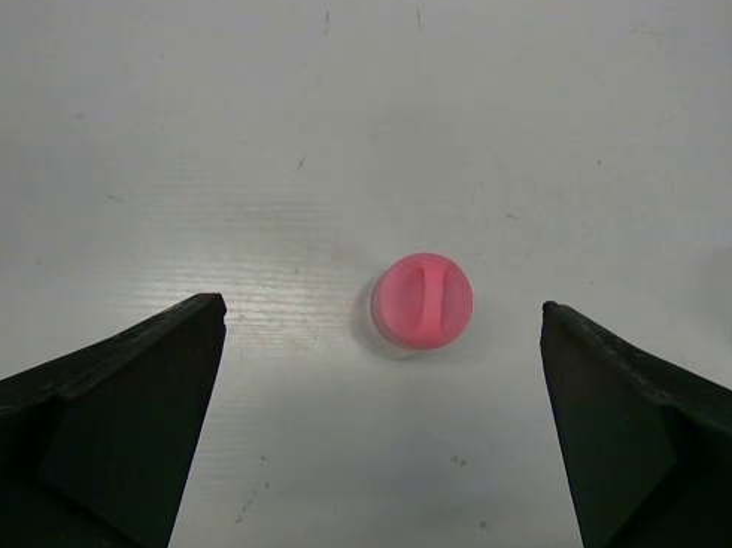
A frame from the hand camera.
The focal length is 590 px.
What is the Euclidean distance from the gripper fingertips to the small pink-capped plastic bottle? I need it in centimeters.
9.3

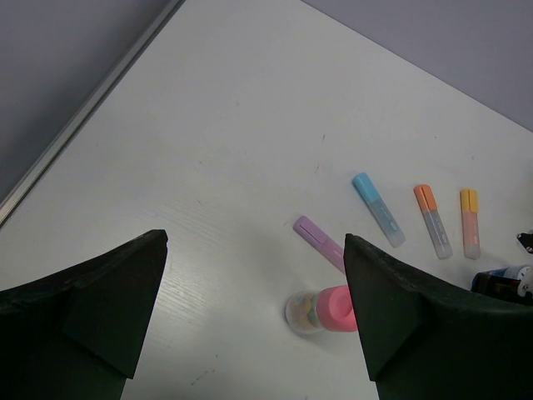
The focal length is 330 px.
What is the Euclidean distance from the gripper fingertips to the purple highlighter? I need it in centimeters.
29.0

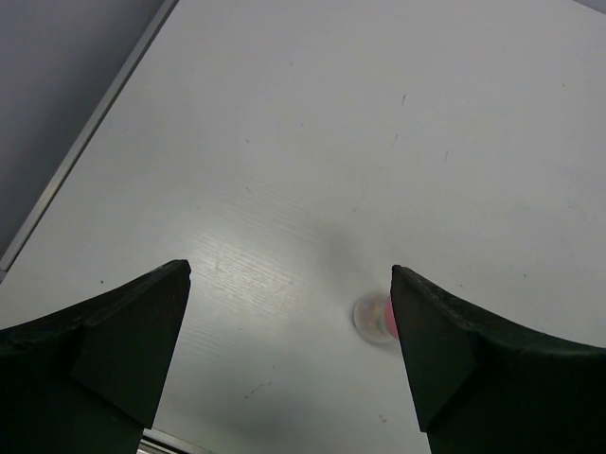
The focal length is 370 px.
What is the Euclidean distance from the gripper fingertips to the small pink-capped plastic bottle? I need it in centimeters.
19.5

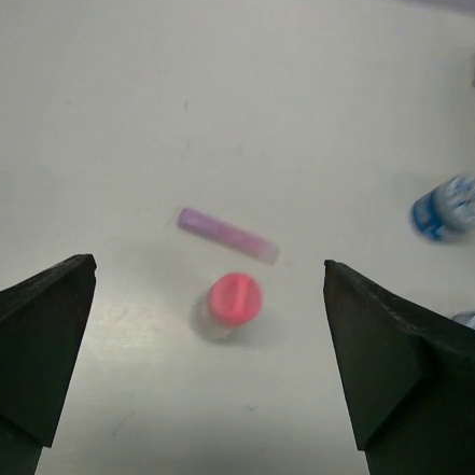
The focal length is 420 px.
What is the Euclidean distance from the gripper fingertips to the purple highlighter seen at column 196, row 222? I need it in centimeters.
31.8

